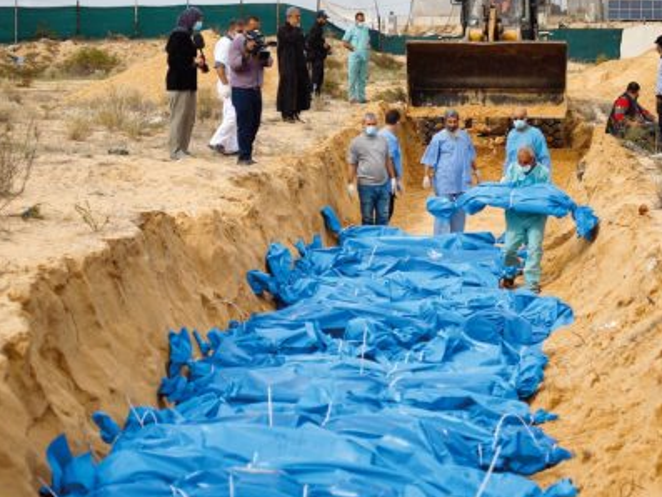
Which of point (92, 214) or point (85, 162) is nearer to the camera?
point (92, 214)

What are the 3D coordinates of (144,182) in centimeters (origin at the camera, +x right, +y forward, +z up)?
(-186, 1348, 66)

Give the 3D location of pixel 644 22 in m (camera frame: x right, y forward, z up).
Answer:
(13.10, 55.61, 9.45)

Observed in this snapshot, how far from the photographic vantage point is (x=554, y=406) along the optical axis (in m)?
9.07

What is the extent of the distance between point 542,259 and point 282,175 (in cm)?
307

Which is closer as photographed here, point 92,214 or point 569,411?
point 569,411

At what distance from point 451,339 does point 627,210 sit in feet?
10.4

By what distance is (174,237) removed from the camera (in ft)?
36.3

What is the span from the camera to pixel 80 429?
7627 mm

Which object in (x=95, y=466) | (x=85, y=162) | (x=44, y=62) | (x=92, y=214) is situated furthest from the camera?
(x=44, y=62)

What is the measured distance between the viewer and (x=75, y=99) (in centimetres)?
2769

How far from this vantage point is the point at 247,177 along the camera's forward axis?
14.4m

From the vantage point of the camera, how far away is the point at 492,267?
1402 cm

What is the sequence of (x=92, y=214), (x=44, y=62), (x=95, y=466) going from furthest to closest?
1. (x=44, y=62)
2. (x=92, y=214)
3. (x=95, y=466)

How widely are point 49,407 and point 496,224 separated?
37.2 ft

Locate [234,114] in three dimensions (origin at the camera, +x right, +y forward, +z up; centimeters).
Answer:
(-118, 1654, 164)

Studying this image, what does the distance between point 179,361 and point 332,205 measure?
316 inches

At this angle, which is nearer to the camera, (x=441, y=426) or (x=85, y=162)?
(x=441, y=426)

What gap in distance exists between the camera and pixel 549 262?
14235 millimetres

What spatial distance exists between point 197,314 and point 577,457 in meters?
3.73

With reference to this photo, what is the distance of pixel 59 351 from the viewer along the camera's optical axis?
26.3 feet

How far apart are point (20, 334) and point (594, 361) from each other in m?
4.03

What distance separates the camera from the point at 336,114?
24252mm
